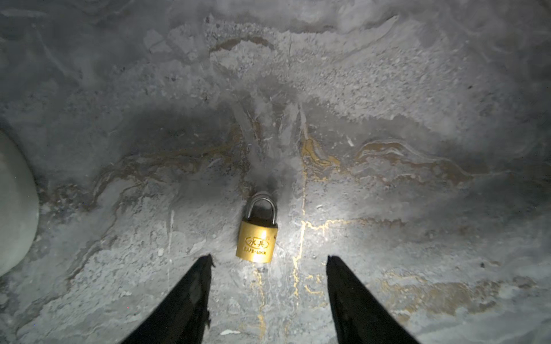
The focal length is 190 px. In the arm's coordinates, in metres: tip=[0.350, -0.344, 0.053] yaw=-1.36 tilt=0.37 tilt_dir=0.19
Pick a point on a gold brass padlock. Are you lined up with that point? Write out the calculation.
Gold brass padlock: pixel (257, 238)
Where the gripper would land: (269, 240)
Error right in the picture ≈ -0.007 m
Error up in the picture ≈ 0.001 m
Picture right, in the arm's axes = (cos(yaw), sin(yaw)) = (cos(-1.36), sin(-1.36)) = (0.209, -0.978)
Picture up, in the arm's axes = (-sin(yaw), cos(yaw)) = (0.978, 0.209)
Move = error right × picture right + error up × picture up = -0.007 × (0.209, -0.978) + 0.001 × (0.978, 0.209) = (0.000, 0.007) m
Target = tip + move = (0.350, -0.344) + (0.000, 0.007) = (0.350, -0.337) m
Distance to move = √(0.000² + 0.007²) = 0.007 m
Lined up (within 0.02 m)? 0.007 < 0.02, so yes
